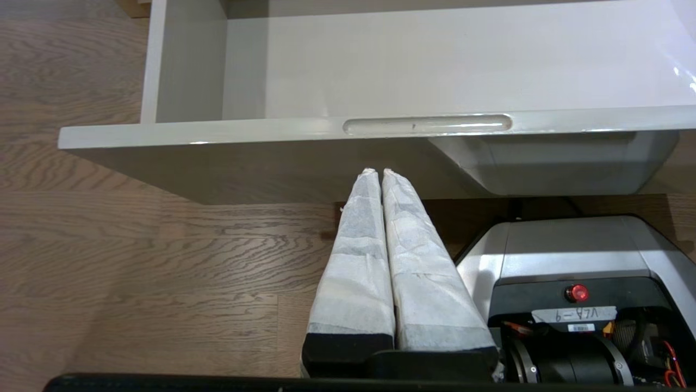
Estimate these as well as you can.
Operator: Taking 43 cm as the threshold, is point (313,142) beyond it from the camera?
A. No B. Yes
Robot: A
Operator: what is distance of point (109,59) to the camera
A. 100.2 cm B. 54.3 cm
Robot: A
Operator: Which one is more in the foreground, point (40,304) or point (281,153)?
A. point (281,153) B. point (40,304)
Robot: A
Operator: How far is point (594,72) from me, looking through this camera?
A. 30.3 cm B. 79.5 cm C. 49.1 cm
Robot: C
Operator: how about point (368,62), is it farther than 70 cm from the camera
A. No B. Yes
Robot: A
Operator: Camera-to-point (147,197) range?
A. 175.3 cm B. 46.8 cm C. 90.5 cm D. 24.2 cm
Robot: C
